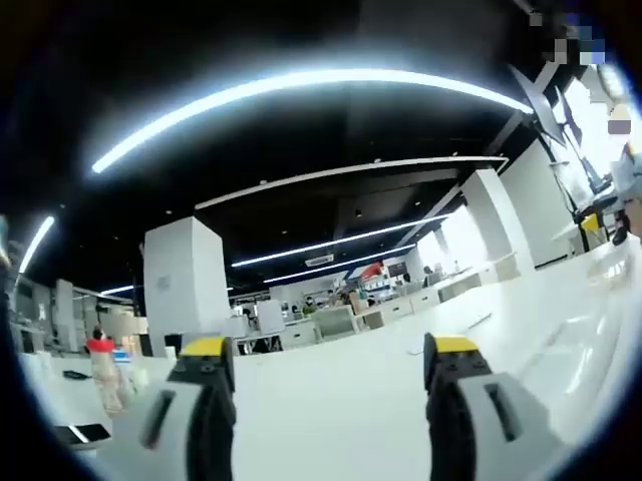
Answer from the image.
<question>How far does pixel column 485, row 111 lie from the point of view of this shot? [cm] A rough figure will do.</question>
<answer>209</answer>
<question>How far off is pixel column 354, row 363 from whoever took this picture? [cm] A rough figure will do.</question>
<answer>52</answer>
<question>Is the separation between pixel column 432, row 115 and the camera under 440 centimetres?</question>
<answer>yes</answer>
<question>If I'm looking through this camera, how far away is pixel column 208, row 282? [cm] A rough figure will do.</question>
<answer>262</answer>
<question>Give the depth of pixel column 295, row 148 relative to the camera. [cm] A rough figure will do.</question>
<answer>235</answer>
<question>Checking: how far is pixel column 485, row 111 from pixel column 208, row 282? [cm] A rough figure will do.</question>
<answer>487</answer>
